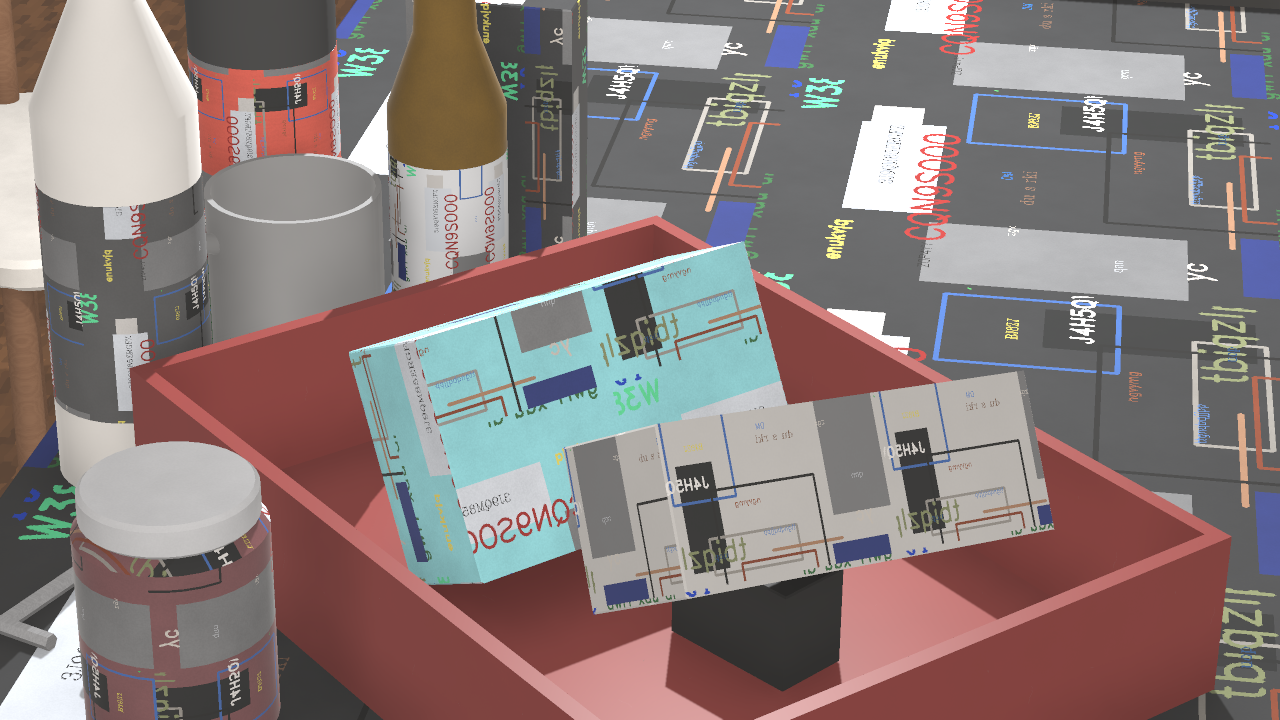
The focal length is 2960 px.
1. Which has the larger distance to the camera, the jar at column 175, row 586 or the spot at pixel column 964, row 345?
the spot at pixel column 964, row 345
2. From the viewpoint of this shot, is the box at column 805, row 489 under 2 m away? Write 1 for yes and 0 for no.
1
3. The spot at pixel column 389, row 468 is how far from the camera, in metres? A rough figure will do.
approx. 1.3 m
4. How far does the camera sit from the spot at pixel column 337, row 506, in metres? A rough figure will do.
approx. 1.4 m
